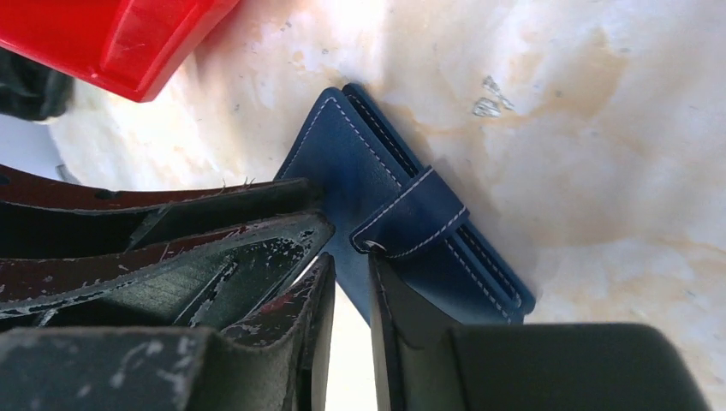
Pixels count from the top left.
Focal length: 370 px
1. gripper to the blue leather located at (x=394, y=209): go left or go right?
right
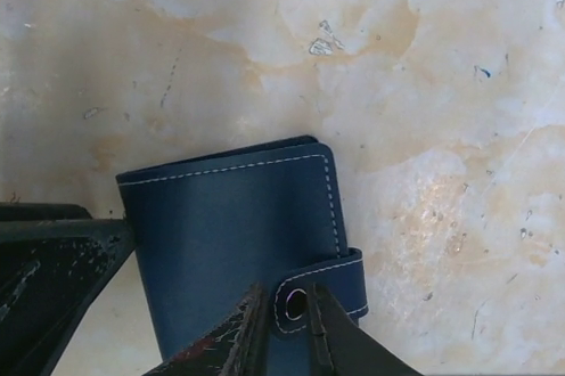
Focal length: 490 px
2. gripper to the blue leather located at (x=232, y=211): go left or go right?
left
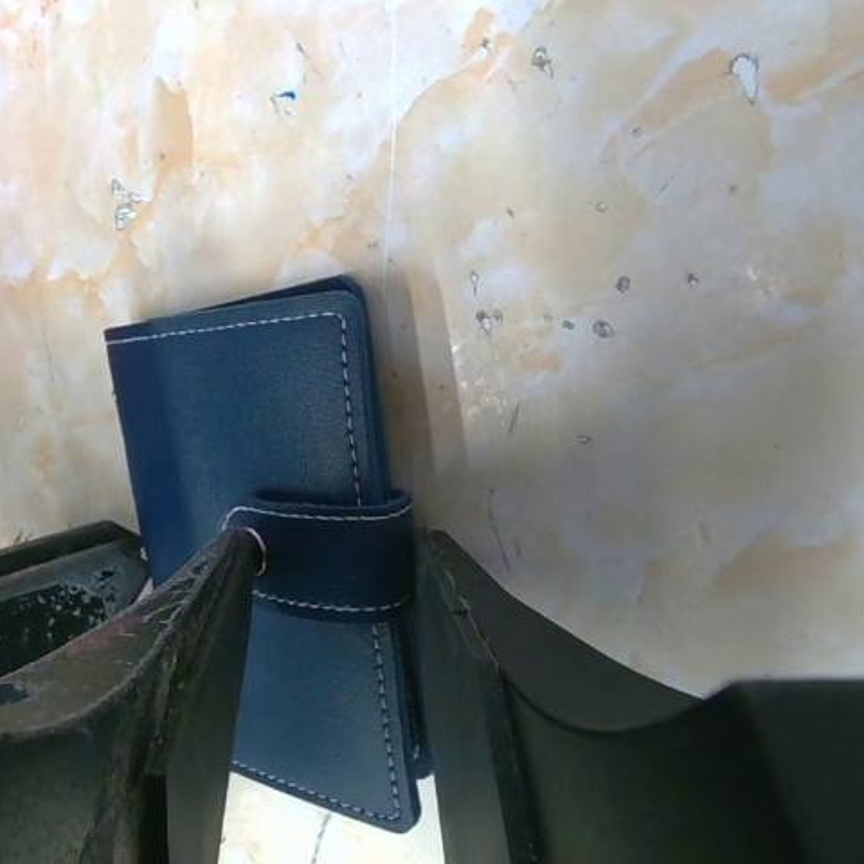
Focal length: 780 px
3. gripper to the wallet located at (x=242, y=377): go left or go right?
left
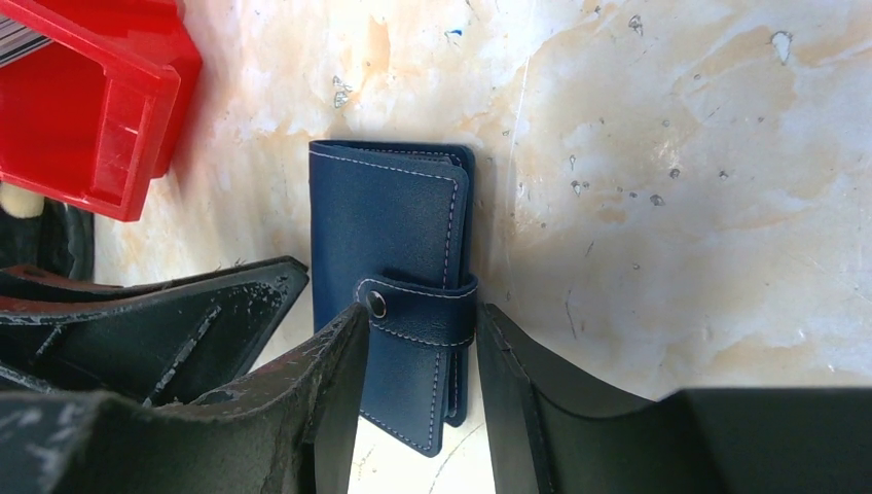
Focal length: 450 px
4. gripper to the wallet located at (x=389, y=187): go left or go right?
left
